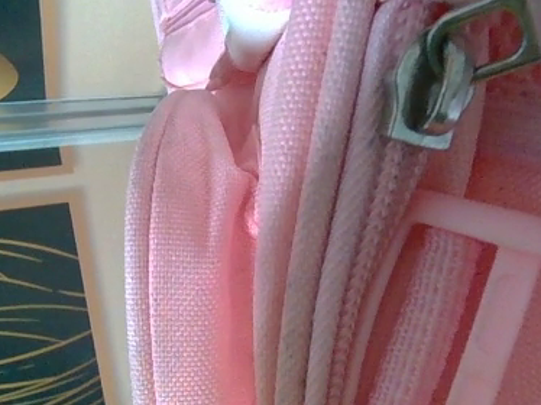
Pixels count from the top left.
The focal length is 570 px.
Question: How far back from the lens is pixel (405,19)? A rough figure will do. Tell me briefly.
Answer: 66 millimeters or so.

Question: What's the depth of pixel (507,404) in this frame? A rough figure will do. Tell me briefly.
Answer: It's about 62 millimeters away.

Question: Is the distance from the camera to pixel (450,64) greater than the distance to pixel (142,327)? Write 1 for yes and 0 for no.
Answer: 0

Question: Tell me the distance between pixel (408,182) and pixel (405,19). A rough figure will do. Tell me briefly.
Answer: That's roughly 19 millimeters.

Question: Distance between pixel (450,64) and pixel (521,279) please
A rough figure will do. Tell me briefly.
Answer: About 25 millimeters, straight-line.

